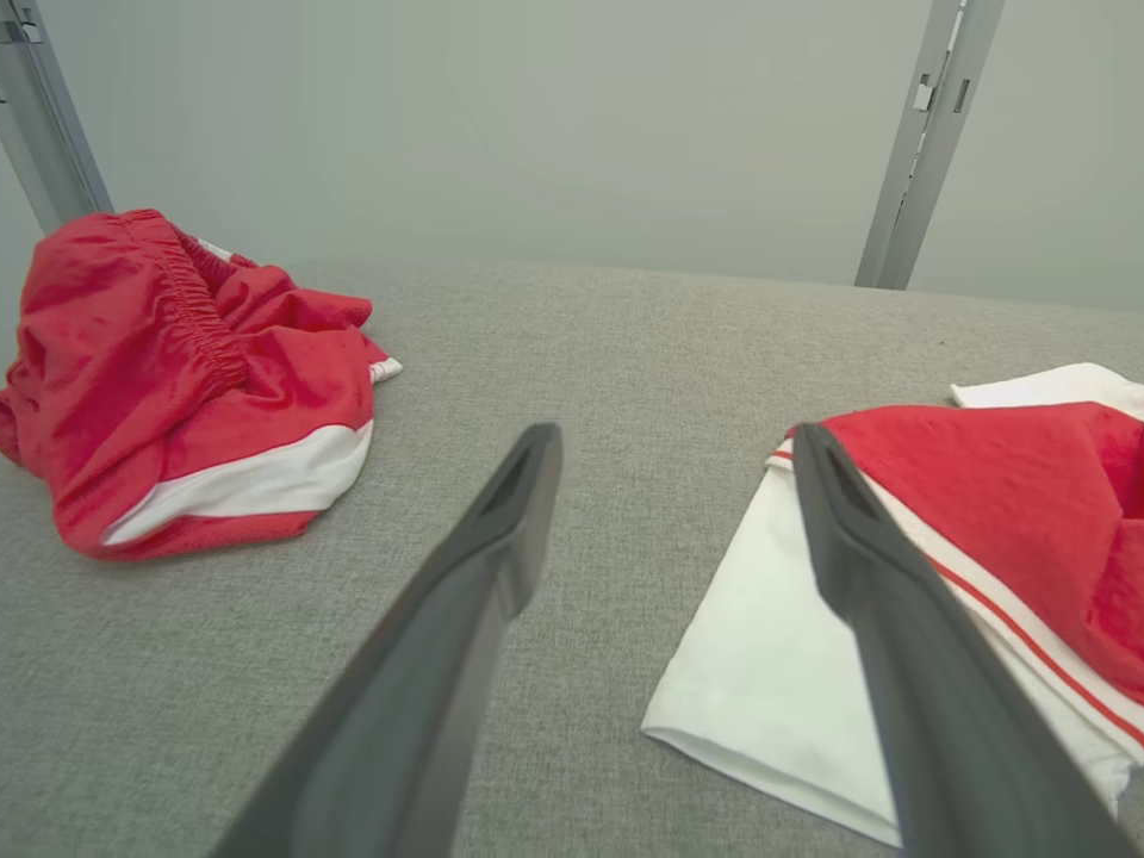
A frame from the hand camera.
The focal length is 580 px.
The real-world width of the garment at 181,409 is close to 142 mm.
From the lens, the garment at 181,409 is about 228 mm away.
